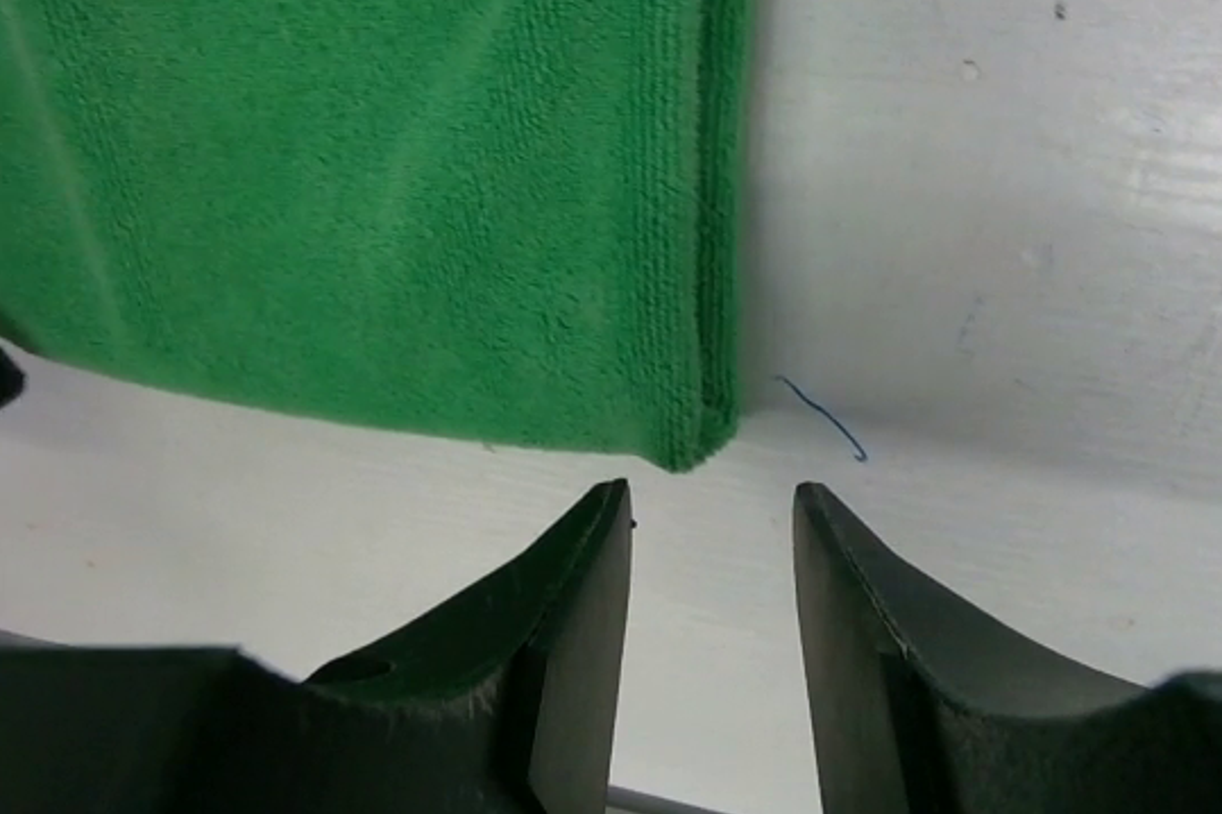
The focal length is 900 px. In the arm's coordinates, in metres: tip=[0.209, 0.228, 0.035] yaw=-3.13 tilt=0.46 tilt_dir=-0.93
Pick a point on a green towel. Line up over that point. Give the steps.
Green towel: pixel (361, 123)
Where the gripper would land: (744, 437)
Offset right in the picture ≈ -0.063 m
Offset up in the picture ≈ 0.057 m
Picture right, in the arm's axes = (cos(yaw), sin(yaw)) = (cos(-3.13), sin(-3.13)) = (-1.000, -0.012)
Picture up, in the arm's axes = (-sin(yaw), cos(yaw)) = (0.012, -1.000)
Move = offset right * picture right + offset up * picture up = -0.063 * (-1.000, -0.012) + 0.057 * (0.012, -1.000) = (0.064, -0.056) m
New position = tip + move = (0.209, 0.228) + (0.064, -0.056) = (0.273, 0.172) m
Distance to move = sqrt(0.064^2 + (-0.056)^2) = 0.085 m
Lined up already (within 0.02 m)? 0.085 >= 0.02, so no
